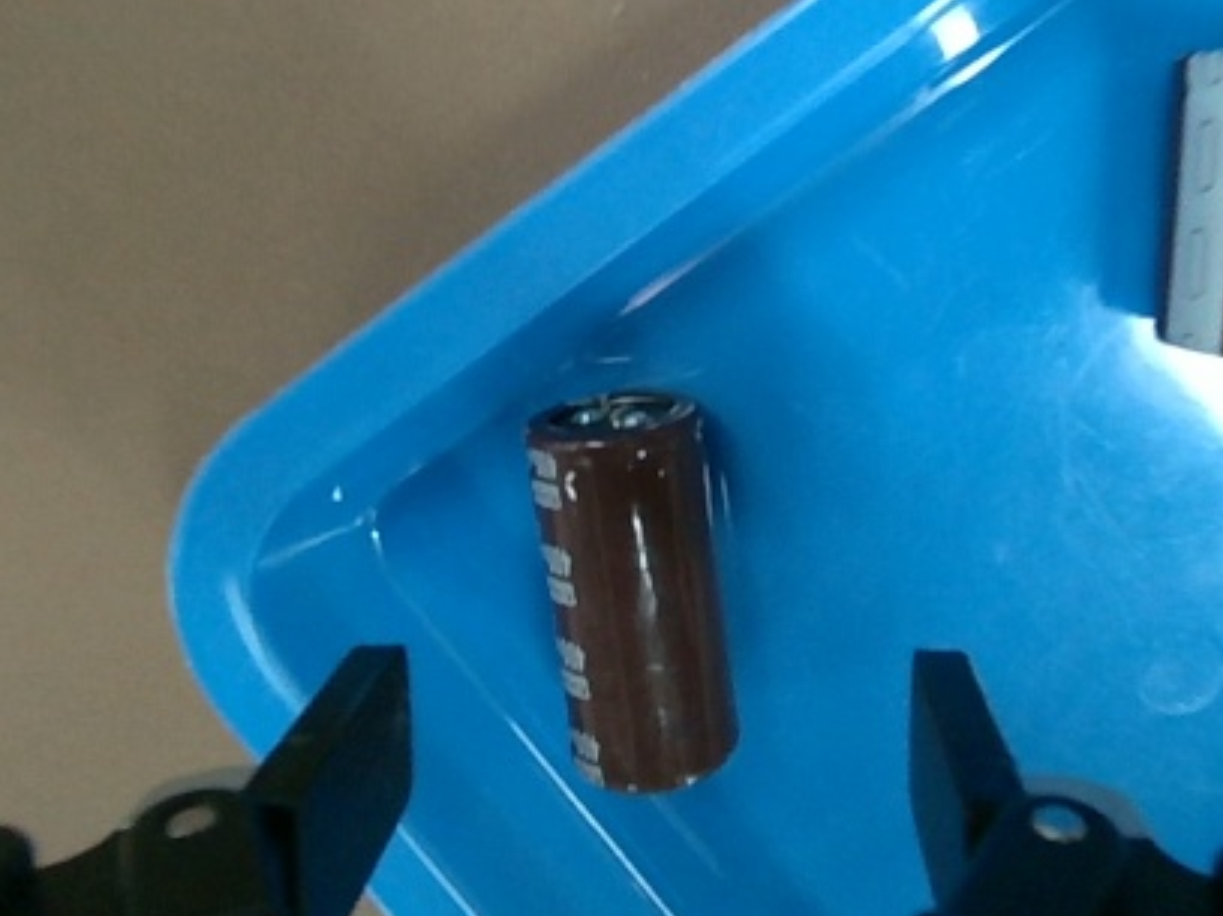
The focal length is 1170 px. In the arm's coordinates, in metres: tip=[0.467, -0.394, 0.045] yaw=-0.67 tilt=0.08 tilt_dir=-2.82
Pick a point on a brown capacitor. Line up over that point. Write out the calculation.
Brown capacitor: pixel (635, 590)
Going straight down, the gripper lands at: (671, 666)
Gap right in the image ≈ -0.006 m
Gap up in the image ≈ 0.013 m
Image right, in the arm's axes = (cos(yaw), sin(yaw)) = (cos(-0.67), sin(-0.67)) = (0.784, -0.621)
Image up, in the arm's axes = (-sin(yaw), cos(yaw)) = (0.621, 0.784)
Move = gap right * image right + gap up * image up = -0.006 * (0.784, -0.621) + 0.013 * (0.621, 0.784) = (0.003, 0.014) m
Target = tip + move = (0.467, -0.394) + (0.003, 0.014) = (0.470, -0.380) m
Length of the move = sqrt(0.003^2 + 0.014^2) = 0.014 m
Lined up before the move (within 0.02 m)? 0.014 < 0.02, so yes
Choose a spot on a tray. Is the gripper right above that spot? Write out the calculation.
Tray: pixel (752, 103)
Going straight down, the gripper lands at: (671, 666)
Gap right in the image ≈ 0.014 m
Gap up in the image ≈ 0.088 m
Image right, in the arm's axes = (cos(yaw), sin(yaw)) = (cos(-0.67), sin(-0.67)) = (0.784, -0.621)
Image up, in the arm's axes = (-sin(yaw), cos(yaw)) = (0.621, 0.784)
Move = gap right * image right + gap up * image up = 0.014 * (0.784, -0.621) + 0.088 * (0.621, 0.784) = (0.066, 0.060) m
Target = tip + move = (0.467, -0.394) + (0.066, 0.060) = (0.533, -0.334) m
Length of the move = sqrt(0.066^2 + 0.060^2) = 0.089 m
Lined up (within 0.02 m)? 0.089 >= 0.02, so no
